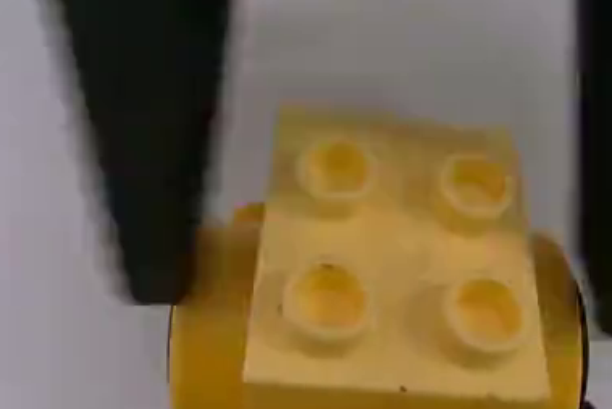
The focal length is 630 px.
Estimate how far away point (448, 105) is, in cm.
15.4
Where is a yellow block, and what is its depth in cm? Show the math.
Location: (394, 293)
Opposite edges: (256, 264), (532, 259)
Size in the image = sqrt((532 - 256)**2 + (264 - 259)**2) = 276 px
True size ~ 3.1 cm
Depth = focal length * true size / size in the image = 630 * 3.1 / 276 = 7.1 cm
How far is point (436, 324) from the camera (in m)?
0.066
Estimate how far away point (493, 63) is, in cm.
16.4
